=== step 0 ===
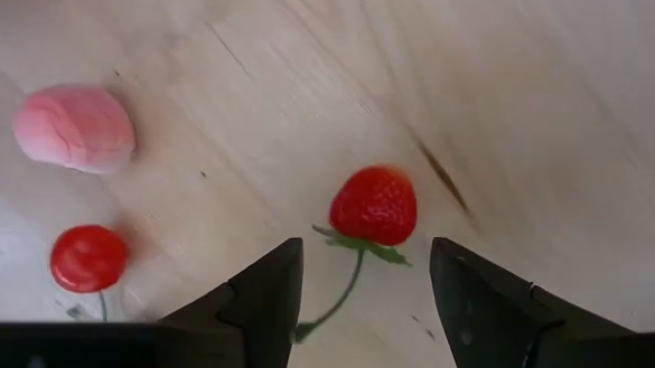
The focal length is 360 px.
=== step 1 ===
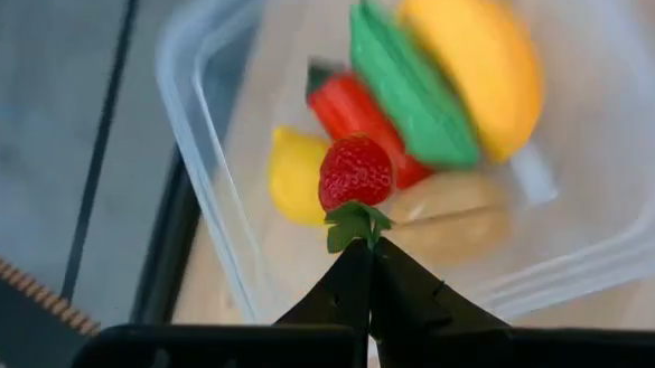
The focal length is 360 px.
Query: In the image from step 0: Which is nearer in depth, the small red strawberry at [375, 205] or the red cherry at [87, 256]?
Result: small red strawberry
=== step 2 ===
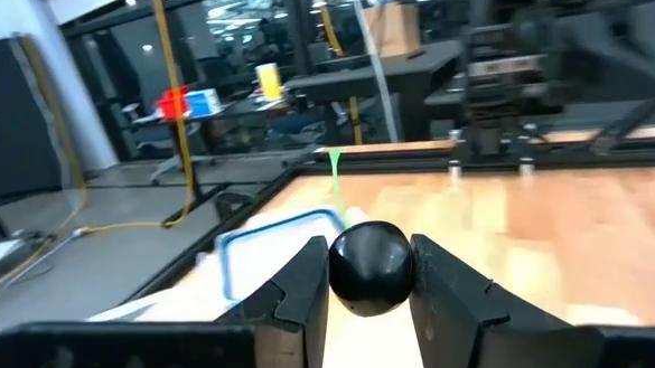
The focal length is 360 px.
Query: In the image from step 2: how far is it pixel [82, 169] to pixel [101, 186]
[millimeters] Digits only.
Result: 282
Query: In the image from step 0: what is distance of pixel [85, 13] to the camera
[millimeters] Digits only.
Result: 129
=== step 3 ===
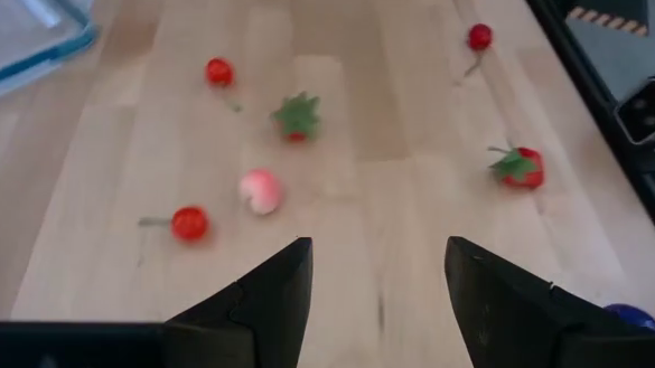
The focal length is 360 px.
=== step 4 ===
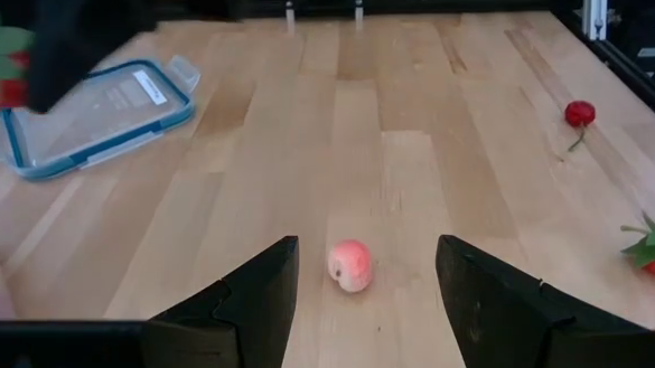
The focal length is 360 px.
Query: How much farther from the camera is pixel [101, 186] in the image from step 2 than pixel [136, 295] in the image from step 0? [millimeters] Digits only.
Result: 3997
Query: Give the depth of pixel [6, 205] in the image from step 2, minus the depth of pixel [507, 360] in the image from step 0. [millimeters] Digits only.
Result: 3934
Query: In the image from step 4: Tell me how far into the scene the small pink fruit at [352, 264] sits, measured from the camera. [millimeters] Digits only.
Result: 224
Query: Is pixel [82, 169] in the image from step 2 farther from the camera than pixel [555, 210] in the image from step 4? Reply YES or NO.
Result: YES
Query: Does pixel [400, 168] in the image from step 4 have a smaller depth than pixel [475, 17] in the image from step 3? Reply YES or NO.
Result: YES
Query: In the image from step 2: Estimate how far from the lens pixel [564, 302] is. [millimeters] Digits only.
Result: 306
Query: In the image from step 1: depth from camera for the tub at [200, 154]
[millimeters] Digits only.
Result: 248
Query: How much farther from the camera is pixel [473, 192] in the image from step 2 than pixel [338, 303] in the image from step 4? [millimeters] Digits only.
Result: 305
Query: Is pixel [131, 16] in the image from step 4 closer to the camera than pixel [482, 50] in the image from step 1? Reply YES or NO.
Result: NO
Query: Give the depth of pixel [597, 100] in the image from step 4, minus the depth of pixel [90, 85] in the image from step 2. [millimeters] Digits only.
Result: -3574
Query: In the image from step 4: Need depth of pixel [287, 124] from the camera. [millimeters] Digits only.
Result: 373
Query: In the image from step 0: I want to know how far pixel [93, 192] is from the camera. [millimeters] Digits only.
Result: 145
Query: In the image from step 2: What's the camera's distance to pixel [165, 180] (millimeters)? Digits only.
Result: 3944
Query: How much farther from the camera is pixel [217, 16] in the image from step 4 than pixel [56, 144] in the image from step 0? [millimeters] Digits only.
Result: 93
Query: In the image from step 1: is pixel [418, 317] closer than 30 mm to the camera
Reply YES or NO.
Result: NO
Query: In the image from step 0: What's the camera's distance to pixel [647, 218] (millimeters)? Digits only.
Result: 93
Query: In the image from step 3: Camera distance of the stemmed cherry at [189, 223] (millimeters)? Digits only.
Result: 248
